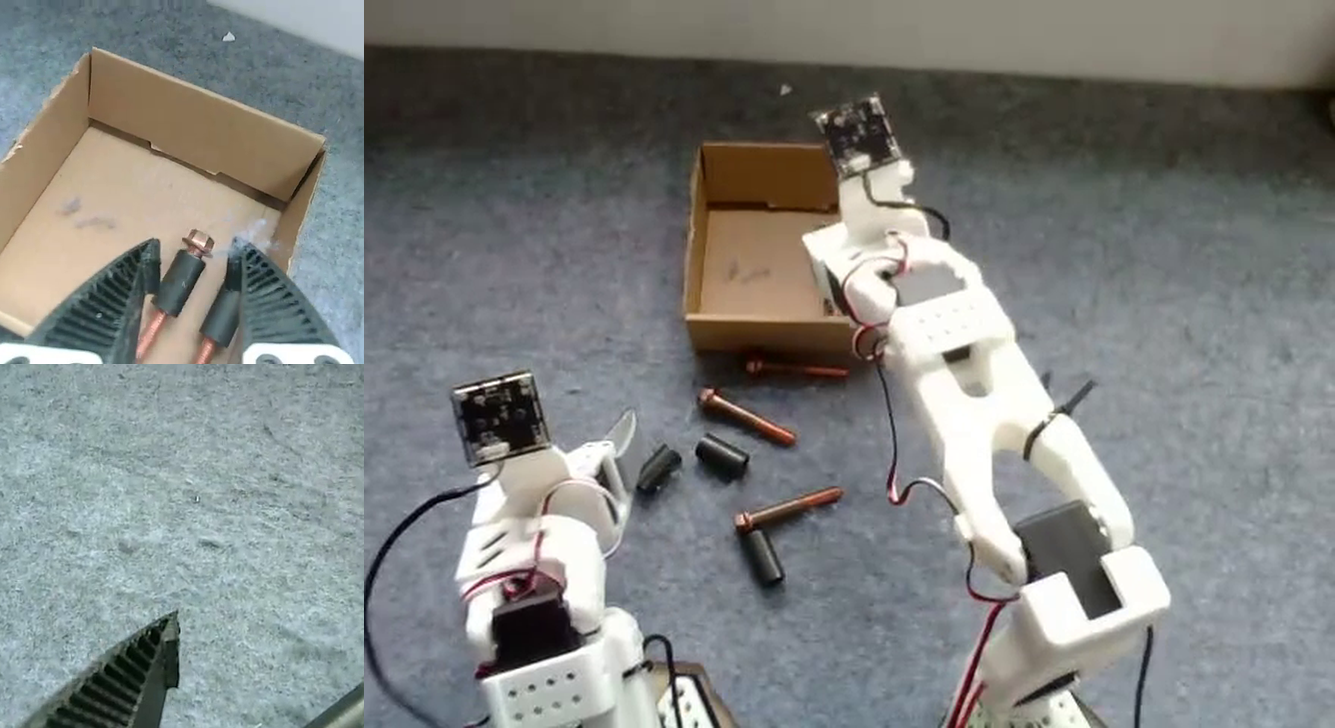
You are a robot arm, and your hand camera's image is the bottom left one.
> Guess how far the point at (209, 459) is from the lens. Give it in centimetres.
22.8 cm
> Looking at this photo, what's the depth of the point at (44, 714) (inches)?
3.6 in
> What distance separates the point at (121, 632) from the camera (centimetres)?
19.0 cm
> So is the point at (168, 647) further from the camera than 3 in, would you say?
yes
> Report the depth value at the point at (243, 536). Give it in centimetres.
20.7 cm
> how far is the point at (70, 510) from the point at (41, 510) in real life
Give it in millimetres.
14 mm
